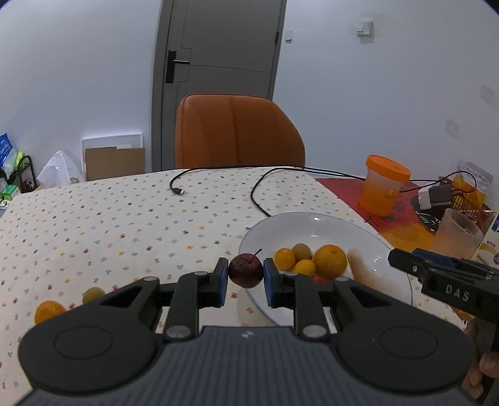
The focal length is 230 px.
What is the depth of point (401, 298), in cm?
20.3
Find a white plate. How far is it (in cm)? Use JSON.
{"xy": [317, 227], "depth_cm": 31.0}
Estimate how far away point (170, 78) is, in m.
1.31
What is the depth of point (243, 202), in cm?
39.5
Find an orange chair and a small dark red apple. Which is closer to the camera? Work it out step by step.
Orange chair: at (236, 131), depth ≈ 68.2 cm
Small dark red apple: at (245, 270), depth ≈ 13.2 cm
Compare the depths: 13.2 < 68.2
Closer to the camera: small dark red apple
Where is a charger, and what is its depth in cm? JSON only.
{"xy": [433, 195], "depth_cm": 46.5}
